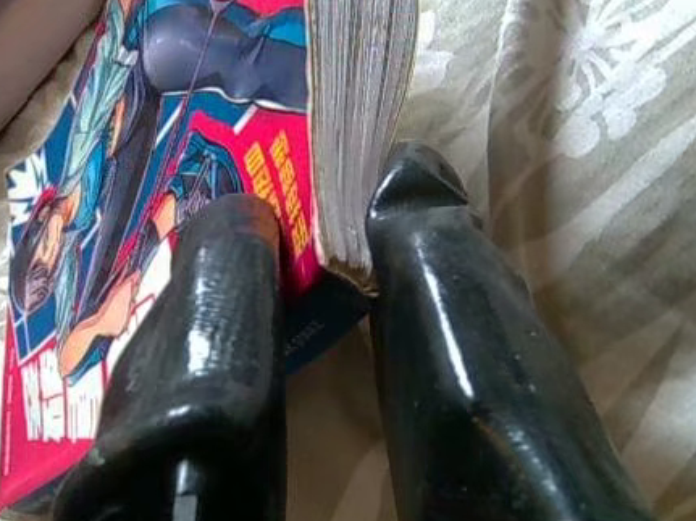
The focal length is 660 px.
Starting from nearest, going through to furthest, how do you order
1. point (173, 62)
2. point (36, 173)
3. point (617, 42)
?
point (617, 42) < point (173, 62) < point (36, 173)

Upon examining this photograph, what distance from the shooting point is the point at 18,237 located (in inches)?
11.20

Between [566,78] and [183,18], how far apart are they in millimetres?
97

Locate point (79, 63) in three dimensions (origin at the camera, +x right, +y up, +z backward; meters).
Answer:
(-0.138, 0.101, -0.324)

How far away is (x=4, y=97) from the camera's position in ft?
1.110

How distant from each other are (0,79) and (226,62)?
10.26 inches

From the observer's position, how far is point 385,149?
9.0cm

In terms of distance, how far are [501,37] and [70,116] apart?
0.593 feet

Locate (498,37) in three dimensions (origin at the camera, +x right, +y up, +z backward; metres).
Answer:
(0.036, 0.053, -0.158)

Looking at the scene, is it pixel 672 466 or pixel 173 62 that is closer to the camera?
pixel 672 466

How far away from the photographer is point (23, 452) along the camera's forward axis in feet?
0.706

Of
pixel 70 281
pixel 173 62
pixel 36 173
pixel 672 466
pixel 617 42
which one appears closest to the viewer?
pixel 672 466

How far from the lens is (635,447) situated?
4.48 inches

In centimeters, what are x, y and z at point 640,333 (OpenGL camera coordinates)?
(5.1, -1.3, -11.6)

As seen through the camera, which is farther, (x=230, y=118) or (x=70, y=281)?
(x=70, y=281)

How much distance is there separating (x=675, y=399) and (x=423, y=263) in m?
0.067

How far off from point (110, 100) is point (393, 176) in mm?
161

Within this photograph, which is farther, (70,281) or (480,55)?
(70,281)

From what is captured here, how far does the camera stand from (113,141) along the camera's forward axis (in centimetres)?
20.4

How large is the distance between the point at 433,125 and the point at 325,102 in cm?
7.3

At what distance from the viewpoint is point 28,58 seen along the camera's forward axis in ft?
1.096

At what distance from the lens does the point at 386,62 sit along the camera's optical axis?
9.7 cm

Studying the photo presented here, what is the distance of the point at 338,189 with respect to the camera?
83 millimetres
